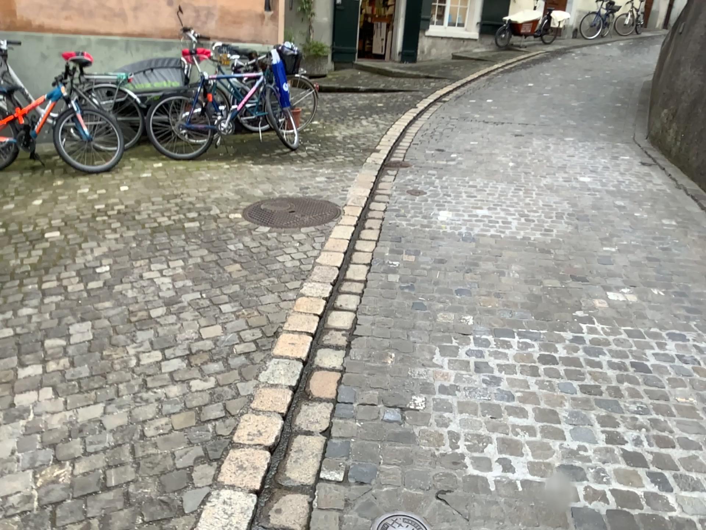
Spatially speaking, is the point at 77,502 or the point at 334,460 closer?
the point at 77,502

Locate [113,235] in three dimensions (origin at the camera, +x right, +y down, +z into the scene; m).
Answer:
(-1.64, -0.21, 4.08)

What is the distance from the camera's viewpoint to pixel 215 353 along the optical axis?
2598 mm

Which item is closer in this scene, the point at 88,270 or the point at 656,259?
the point at 88,270

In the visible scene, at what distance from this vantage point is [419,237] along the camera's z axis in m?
4.09

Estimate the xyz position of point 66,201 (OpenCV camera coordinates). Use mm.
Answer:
(-2366, -537, 4906)

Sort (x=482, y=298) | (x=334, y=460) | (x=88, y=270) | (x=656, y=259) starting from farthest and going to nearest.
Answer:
1. (x=656, y=259)
2. (x=88, y=270)
3. (x=482, y=298)
4. (x=334, y=460)

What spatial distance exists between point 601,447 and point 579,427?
116 millimetres

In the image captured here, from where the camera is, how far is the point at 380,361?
2.64 metres

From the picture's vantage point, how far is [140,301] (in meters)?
3.10

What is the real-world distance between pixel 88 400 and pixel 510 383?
5.71 feet

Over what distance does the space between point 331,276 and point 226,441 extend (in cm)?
149

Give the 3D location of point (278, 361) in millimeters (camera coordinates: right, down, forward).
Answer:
(-300, 421, 2551)

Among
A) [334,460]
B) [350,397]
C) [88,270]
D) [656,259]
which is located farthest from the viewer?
[656,259]

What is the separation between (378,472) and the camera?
6.58 feet

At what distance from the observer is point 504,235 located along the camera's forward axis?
421 cm

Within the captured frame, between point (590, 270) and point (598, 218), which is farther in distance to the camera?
point (598, 218)

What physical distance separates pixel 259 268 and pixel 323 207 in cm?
120

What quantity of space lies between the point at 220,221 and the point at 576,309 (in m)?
2.51

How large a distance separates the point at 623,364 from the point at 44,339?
2.70 meters

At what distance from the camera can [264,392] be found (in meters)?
2.34

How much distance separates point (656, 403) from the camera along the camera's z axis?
7.90 ft

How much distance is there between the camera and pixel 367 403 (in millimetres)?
2361
